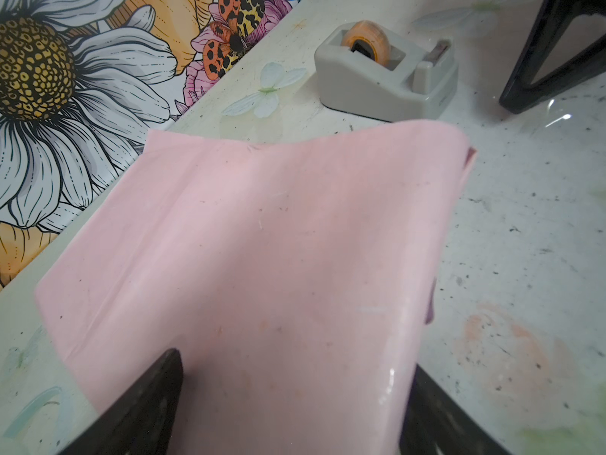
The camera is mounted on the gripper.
camera proximity the spot at pixel column 44, row 46 vs the spot at pixel column 409, row 138: spot at pixel column 409, row 138
camera proximity the spot at pixel column 77, row 66 vs the spot at pixel column 192, row 184: spot at pixel column 192, row 184
camera proximity the spot at pixel column 474, row 35 vs the spot at pixel column 145, row 42: spot at pixel column 474, row 35
